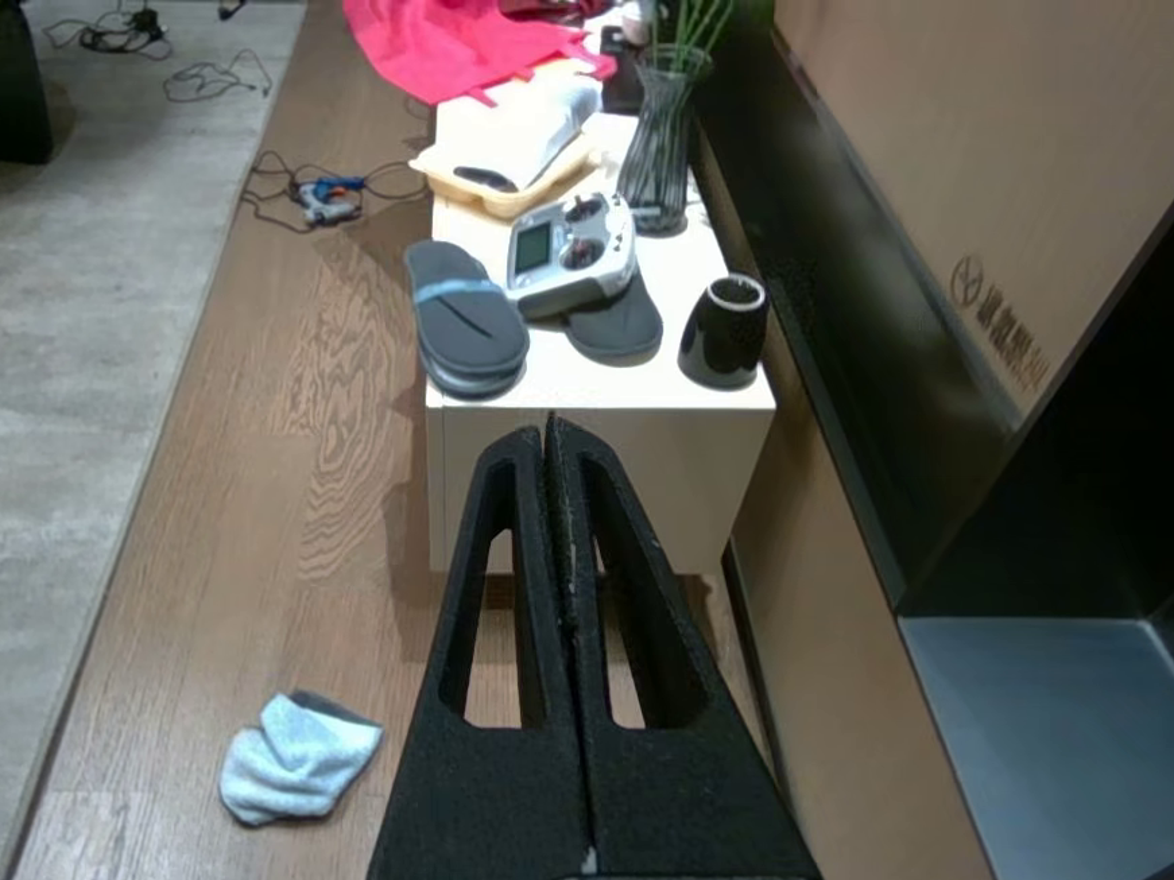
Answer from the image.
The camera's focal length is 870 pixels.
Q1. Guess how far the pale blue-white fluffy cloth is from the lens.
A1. 40.0 inches

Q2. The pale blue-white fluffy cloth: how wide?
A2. 6.9 inches

